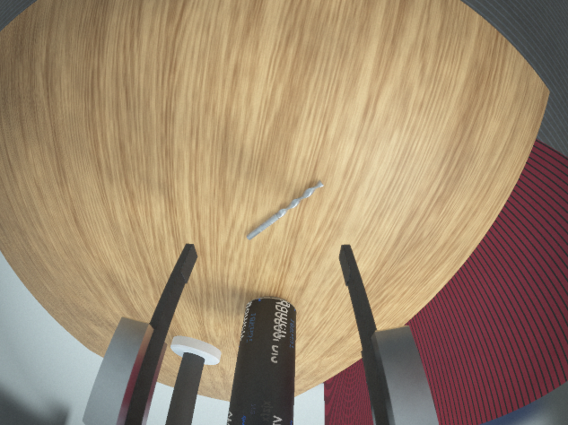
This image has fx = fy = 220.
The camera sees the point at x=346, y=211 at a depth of 14.7 cm.
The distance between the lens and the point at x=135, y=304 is 25.6 cm.
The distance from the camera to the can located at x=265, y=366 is 14.5 cm.
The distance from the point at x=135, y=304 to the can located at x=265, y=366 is 23.2 cm.
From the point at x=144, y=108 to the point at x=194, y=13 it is 6.5 cm.
